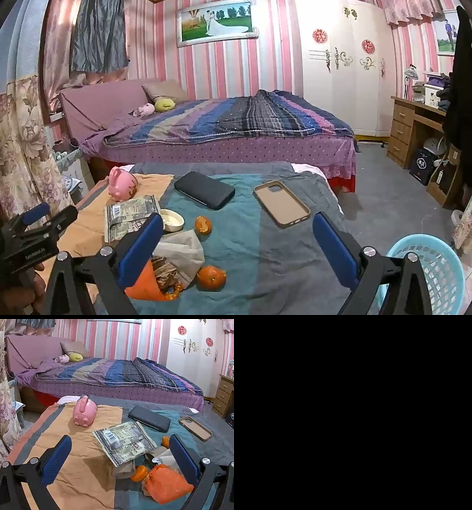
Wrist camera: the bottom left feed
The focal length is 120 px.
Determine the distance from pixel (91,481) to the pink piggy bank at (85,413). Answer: Best guess: 20.1 cm.
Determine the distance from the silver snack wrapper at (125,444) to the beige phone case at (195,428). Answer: Best guess: 31.9 cm.
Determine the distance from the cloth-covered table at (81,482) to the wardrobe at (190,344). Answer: Best guess: 270.1 cm.
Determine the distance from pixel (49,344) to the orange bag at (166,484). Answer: Best guess: 236.8 cm.
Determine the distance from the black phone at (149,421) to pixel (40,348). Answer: Best guess: 196.6 cm.
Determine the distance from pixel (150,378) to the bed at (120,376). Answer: Best guess: 27.3 cm.
